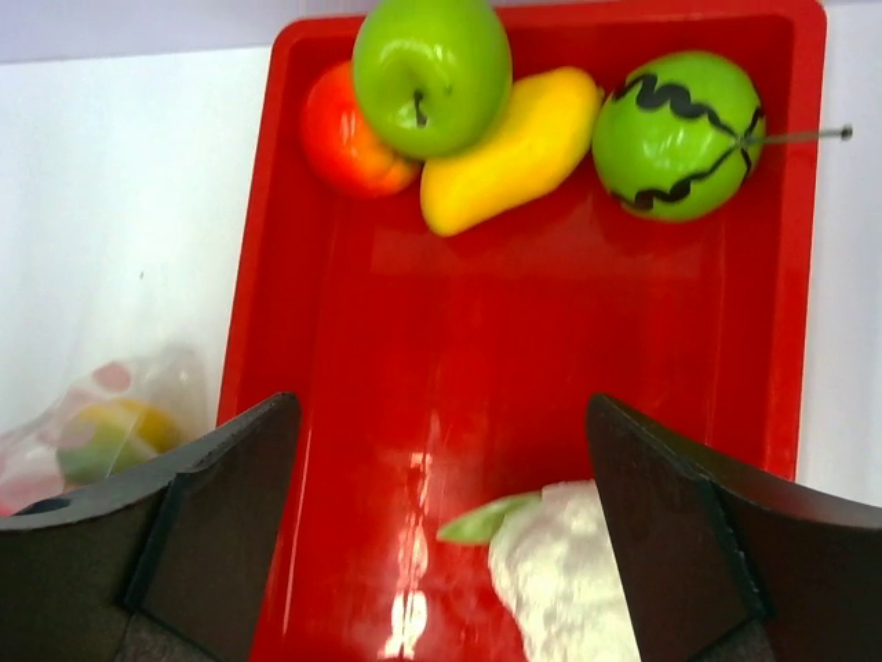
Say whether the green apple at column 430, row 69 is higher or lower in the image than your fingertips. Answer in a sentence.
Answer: In the image, the green apple at column 430, row 69 appears higher than the fingertips.
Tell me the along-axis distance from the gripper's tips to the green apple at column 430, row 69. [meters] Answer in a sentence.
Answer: Looking down the gripper's axis, the fingertips are behind the green apple at column 430, row 69 by 0.162 meters.
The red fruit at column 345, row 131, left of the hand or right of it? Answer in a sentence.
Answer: Compared with the jaws, the red fruit at column 345, row 131 is off to the left.
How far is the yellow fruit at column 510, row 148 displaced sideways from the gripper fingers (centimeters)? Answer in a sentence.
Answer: With respect to the gripper tips, the lateral displacement of the yellow fruit at column 510, row 148 is 3.7 centimeters right.
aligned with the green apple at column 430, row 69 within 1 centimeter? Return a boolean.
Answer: False
